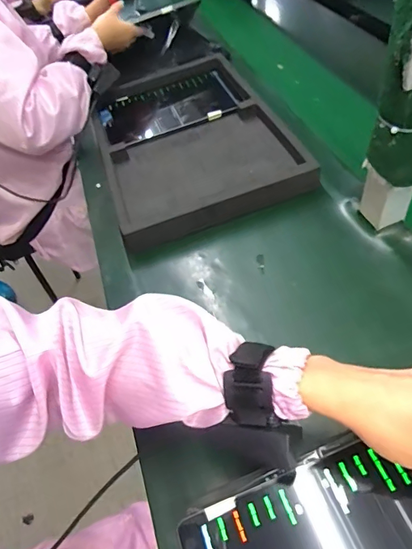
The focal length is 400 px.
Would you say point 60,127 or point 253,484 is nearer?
point 253,484

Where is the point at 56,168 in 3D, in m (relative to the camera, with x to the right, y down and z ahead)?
(-0.302, -0.216, 0.816)

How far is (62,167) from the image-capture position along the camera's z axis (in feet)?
2.69

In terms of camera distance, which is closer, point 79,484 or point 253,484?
point 253,484

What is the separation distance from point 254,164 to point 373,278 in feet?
0.84

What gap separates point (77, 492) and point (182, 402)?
962 millimetres

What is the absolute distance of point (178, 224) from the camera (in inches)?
21.70

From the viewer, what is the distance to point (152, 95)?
0.81 metres

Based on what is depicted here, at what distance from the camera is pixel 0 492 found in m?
1.06

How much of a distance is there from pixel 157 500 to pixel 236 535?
0.09 m

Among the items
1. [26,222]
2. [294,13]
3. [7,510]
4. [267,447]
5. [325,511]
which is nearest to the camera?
[325,511]

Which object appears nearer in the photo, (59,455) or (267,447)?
(267,447)

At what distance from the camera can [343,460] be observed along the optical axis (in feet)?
1.07

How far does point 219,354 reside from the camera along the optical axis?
0.29 metres

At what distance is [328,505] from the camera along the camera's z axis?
0.31 metres

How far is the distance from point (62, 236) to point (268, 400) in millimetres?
757

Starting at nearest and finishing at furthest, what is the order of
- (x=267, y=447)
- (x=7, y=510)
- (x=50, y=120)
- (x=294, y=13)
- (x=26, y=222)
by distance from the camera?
(x=267, y=447), (x=50, y=120), (x=26, y=222), (x=7, y=510), (x=294, y=13)

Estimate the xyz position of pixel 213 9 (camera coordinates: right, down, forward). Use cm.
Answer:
(2.0, -71.7, 108.2)

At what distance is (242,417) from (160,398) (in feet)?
0.21

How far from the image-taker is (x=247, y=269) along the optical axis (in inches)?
20.31

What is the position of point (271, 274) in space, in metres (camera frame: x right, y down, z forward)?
(0.084, 0.000, 0.510)

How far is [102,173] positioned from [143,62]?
0.34m

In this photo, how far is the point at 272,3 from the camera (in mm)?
1348
